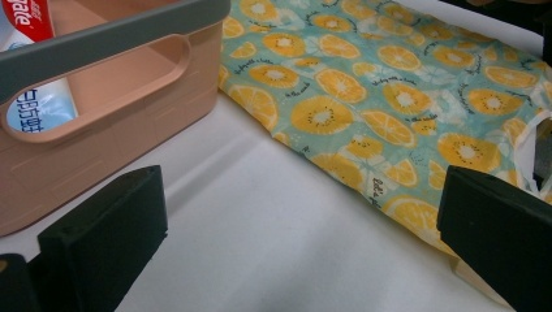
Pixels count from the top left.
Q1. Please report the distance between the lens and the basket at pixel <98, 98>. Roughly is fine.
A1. around 21 cm

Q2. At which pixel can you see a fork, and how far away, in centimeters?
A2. no fork in this image

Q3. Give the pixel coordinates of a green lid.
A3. can't see any green lid

